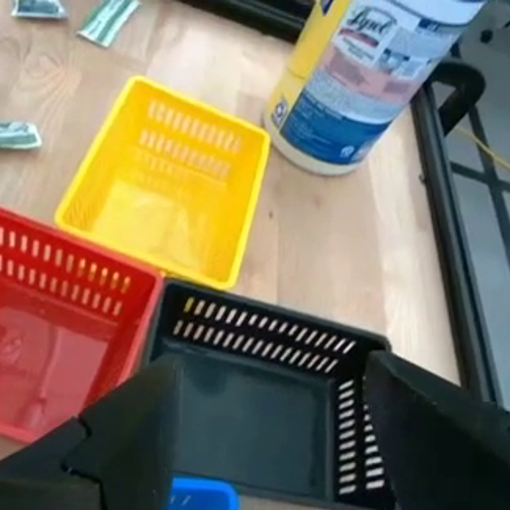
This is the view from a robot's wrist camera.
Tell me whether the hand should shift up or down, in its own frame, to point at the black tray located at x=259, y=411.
down

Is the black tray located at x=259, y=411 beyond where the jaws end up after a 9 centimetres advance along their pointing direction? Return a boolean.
true

